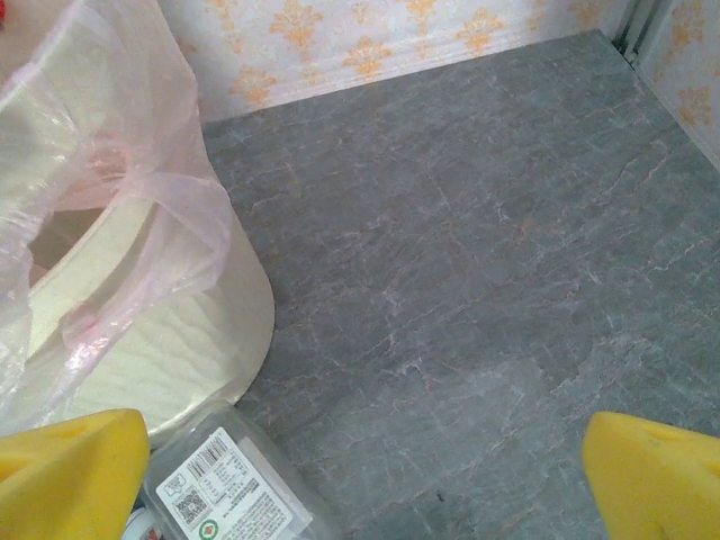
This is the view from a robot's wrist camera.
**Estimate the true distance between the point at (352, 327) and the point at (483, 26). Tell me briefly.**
The Euclidean distance from the point at (352, 327) to the point at (483, 26) measures 40.3cm.

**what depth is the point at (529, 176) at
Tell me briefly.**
Measured from the camera, the point at (529, 176) is 46.4cm away.

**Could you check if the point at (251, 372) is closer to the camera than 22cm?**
No.

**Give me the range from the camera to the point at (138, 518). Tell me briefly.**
The z-distance from the camera to the point at (138, 518) is 31.1cm.

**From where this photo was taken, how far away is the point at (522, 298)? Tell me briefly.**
Measured from the camera, the point at (522, 298) is 39.9cm away.

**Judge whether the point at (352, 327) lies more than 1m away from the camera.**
No.

